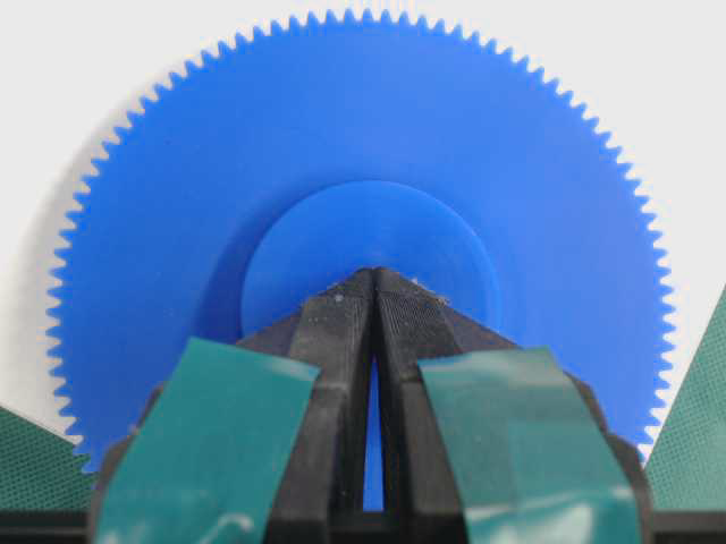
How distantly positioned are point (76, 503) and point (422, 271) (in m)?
0.093

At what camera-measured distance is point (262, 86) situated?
16.1cm

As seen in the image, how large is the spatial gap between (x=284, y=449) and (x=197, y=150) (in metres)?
0.104

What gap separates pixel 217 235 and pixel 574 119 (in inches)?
3.33

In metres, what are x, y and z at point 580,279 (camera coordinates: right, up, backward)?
(0.052, -0.003, -0.163)

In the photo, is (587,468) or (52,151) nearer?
(587,468)

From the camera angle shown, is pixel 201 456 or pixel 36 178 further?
pixel 36 178

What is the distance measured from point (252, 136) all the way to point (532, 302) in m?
0.073

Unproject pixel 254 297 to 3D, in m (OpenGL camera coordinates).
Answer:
(-0.021, -0.007, -0.160)

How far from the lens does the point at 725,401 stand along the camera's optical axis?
170mm

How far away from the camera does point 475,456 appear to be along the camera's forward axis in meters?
0.071

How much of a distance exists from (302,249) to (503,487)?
10.0cm

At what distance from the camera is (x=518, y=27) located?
0.528 feet

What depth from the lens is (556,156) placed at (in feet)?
0.536

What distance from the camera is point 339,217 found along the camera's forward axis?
16.0 centimetres

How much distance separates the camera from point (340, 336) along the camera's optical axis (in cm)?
10.6

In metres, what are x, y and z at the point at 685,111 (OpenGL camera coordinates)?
(0.077, 0.036, -0.165)

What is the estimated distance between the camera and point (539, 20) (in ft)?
0.529

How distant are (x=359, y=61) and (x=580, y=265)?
0.068 m

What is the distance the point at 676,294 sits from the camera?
16.6cm

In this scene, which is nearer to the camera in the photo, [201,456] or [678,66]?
[201,456]
